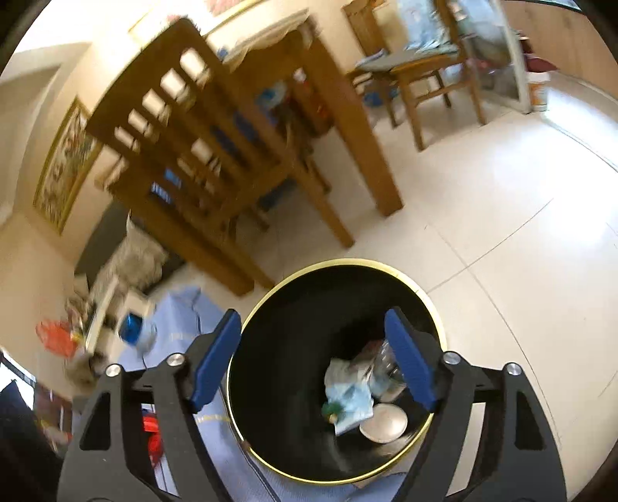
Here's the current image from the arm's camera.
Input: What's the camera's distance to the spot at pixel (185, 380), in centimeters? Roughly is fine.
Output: Around 6 centimeters.
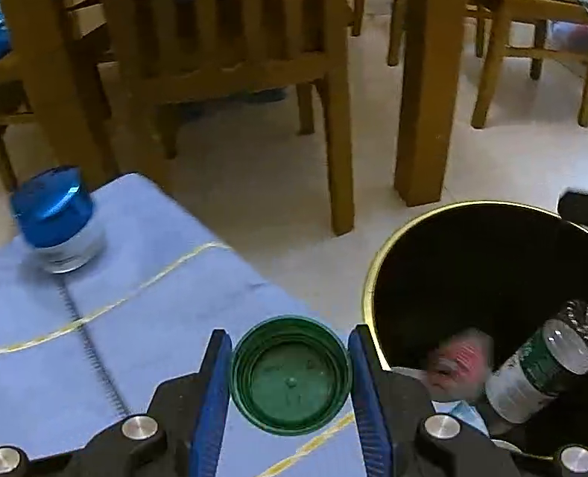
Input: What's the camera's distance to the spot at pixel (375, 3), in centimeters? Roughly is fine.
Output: Around 209 centimeters.
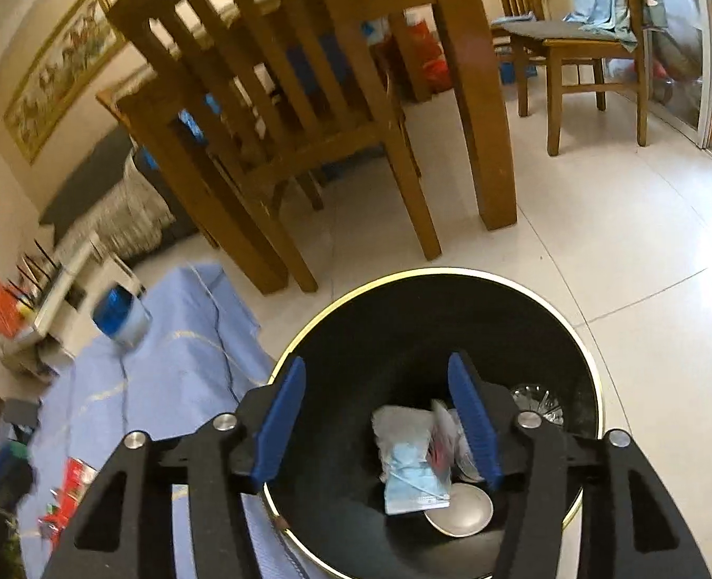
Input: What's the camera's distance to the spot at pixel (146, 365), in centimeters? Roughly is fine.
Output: Around 28 centimeters.
